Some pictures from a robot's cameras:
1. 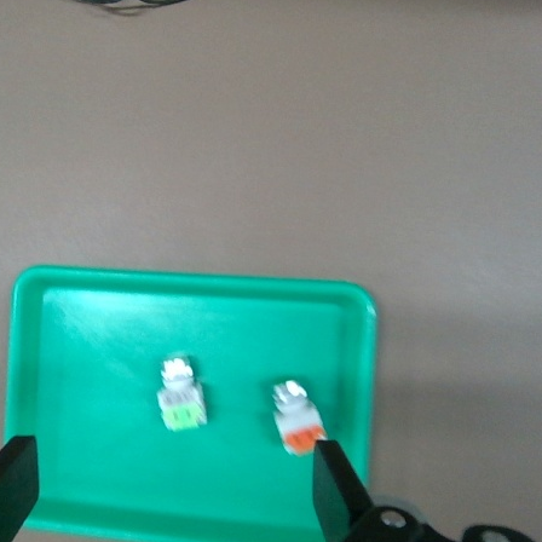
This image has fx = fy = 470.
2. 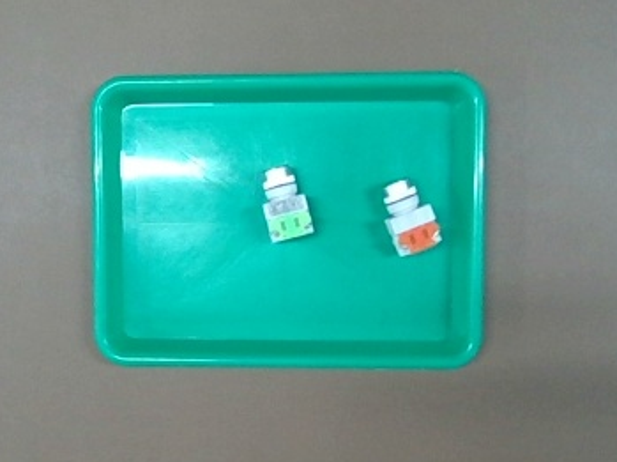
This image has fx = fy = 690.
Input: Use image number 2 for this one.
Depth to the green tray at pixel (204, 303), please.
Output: 24.5 inches.
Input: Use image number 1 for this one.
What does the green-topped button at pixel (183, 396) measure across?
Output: 1.6 inches.
